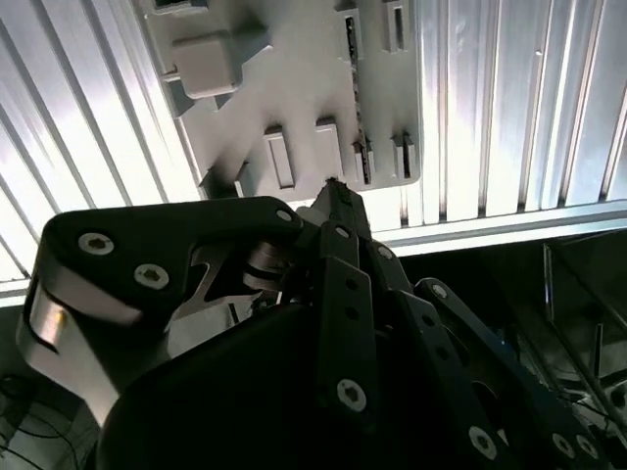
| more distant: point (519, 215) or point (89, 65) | point (519, 215) |
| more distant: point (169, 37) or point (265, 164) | point (265, 164) |
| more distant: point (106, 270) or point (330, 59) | point (330, 59) |
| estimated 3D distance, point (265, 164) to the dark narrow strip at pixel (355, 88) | 4.2 inches |
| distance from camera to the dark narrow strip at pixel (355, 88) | 12.9 inches |
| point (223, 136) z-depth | 14.0 inches |
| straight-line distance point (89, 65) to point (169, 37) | 3.1 inches |
